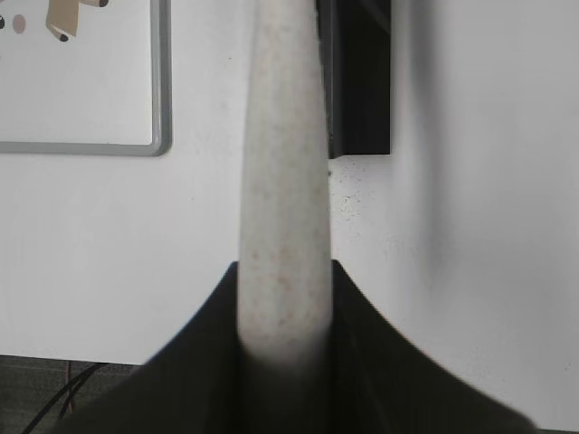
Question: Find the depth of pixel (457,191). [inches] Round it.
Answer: Around 12 in.

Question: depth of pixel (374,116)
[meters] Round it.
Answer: Around 0.29 m.

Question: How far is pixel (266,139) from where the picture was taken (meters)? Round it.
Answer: Around 0.09 m.

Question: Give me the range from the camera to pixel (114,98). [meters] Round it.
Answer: Around 0.32 m.

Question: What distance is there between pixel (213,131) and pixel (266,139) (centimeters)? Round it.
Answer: Around 24 cm.

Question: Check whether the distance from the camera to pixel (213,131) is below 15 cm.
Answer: No.

